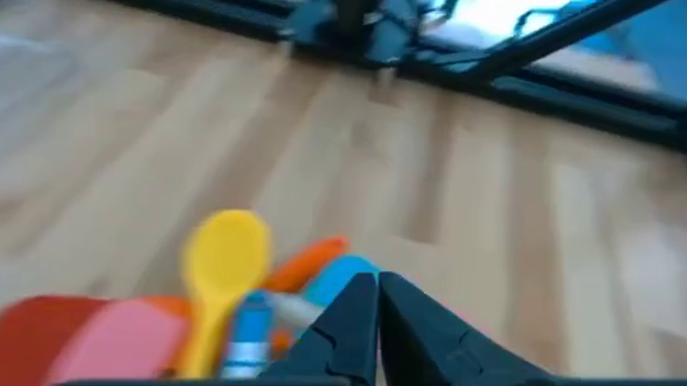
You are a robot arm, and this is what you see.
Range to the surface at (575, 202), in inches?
roughly 15 inches

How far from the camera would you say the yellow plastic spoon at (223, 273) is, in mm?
roughly 241 millimetres

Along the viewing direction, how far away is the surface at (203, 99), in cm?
roughly 40 centimetres

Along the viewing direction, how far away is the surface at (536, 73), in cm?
roughly 48 centimetres

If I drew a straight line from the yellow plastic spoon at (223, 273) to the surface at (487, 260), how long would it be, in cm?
roughly 18 centimetres

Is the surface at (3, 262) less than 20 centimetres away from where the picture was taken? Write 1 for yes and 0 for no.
0

